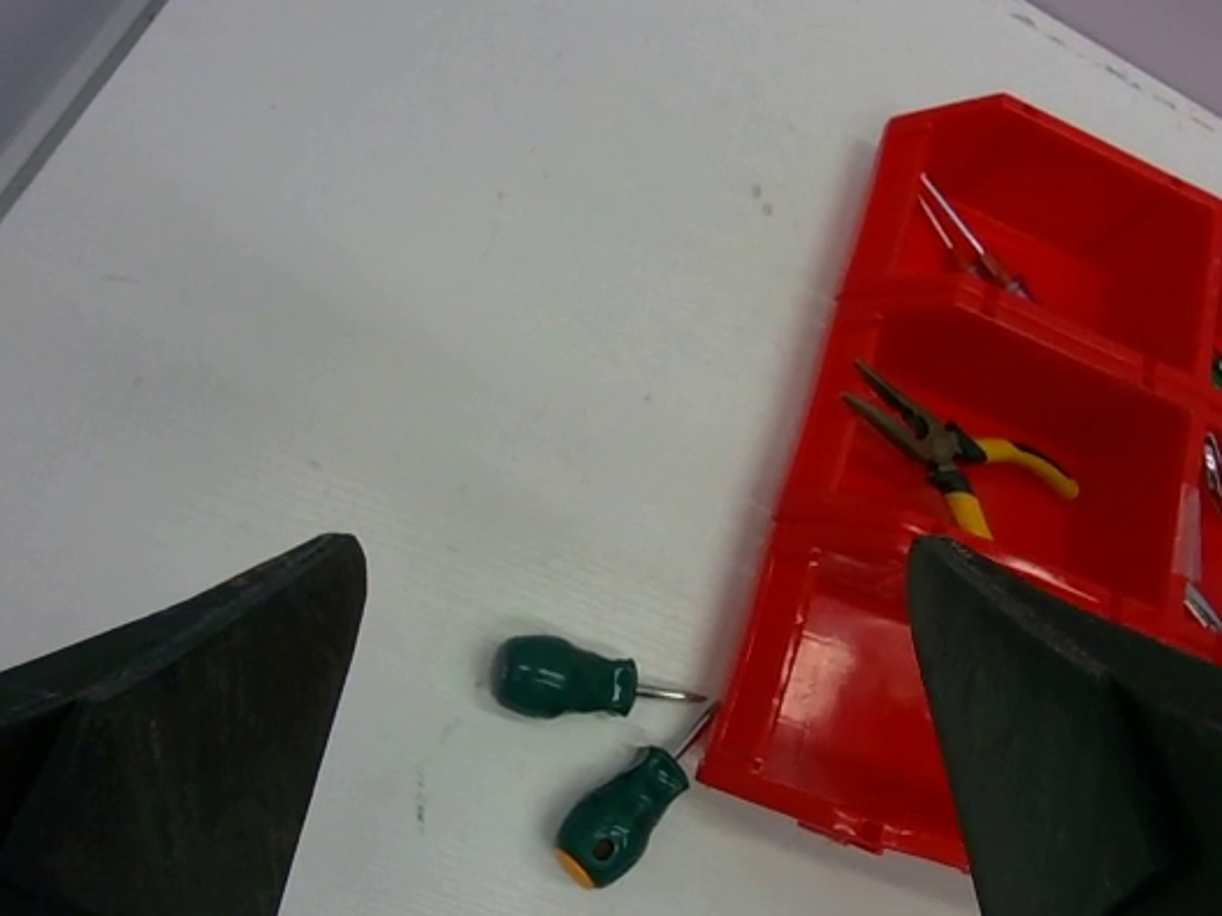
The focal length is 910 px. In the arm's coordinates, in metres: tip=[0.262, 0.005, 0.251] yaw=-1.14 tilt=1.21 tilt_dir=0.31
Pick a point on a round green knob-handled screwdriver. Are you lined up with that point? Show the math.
Round green knob-handled screwdriver: pixel (546, 675)
Going straight down, the gripper lands at: (479, 667)
Gap right in the picture ≈ 0.024 m
Gap up in the picture ≈ -0.005 m
Picture right, in the arm's axes = (cos(yaw), sin(yaw)) = (cos(-1.14), sin(-1.14)) = (0.418, -0.909)
Picture up, in the arm's axes = (-sin(yaw), cos(yaw)) = (0.909, 0.418)
Move = gap right · picture right + gap up · picture up = 0.024 · (0.418, -0.909) + (-0.005) · (0.909, 0.418) = (0.005, -0.024) m
New position = tip + move = (0.262, 0.005) + (0.005, -0.024) = (0.267, -0.019) m
Length of the move = √(0.005² + (-0.024)²) = 0.025 m
Lined up (within 0.02 m)? 0.025 ≥ 0.02, so no
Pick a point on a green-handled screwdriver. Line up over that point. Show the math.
Green-handled screwdriver: pixel (606, 831)
Going straight down, the gripper lands at: (479, 667)
Gap right in the picture ≈ 0.050 m
Gap up in the picture ≈ -0.065 m
Picture right, in the arm's axes = (cos(yaw), sin(yaw)) = (cos(-1.14), sin(-1.14)) = (0.418, -0.909)
Picture up, in the arm's axes = (-sin(yaw), cos(yaw)) = (0.909, 0.418)
Move = gap right · picture right + gap up · picture up = 0.050 · (0.418, -0.909) + (-0.065) · (0.909, 0.418) = (-0.038, -0.073) m
New position = tip + move = (0.262, 0.005) + (-0.038, -0.073) = (0.224, -0.068) m
Length of the move = √((-0.038)² + (-0.073)²) = 0.082 m
Already lined up (within 0.02 m)? 0.082 ≥ 0.02, so no
